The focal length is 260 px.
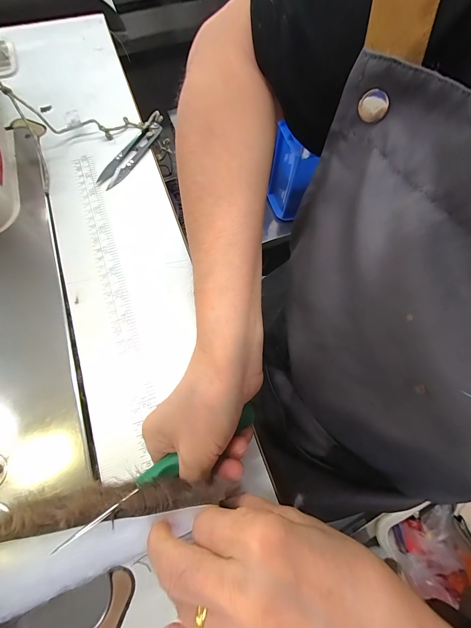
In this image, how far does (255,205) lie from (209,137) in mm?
47

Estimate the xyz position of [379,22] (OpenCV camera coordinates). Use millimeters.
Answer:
(71, -143, 129)

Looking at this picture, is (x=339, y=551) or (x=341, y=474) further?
(x=341, y=474)

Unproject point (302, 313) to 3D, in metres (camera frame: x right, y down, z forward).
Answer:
(0.058, 0.000, 0.230)

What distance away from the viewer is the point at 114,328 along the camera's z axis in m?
0.236

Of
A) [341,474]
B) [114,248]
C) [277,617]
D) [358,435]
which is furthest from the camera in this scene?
[341,474]

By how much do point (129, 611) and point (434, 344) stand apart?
254mm

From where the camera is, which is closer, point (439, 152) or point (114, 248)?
point (439, 152)

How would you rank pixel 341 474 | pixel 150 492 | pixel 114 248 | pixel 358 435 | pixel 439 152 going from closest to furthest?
pixel 439 152
pixel 150 492
pixel 358 435
pixel 114 248
pixel 341 474

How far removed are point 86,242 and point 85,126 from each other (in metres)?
0.149

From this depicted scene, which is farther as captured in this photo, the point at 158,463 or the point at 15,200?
the point at 15,200

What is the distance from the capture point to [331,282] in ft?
0.635

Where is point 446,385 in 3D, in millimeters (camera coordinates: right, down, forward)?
(111, 38, 139)

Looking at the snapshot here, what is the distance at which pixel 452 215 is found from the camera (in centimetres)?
12.8

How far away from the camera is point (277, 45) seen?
0.153m

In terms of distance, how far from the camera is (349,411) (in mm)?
216

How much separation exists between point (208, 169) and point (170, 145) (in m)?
0.237

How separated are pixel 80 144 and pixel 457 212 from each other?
366 millimetres

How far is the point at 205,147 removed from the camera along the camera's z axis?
15.6cm

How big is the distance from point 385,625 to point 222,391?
110 mm

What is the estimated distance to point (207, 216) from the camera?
0.159 metres

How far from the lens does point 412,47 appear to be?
0.128 metres

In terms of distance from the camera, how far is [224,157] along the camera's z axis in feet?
0.515
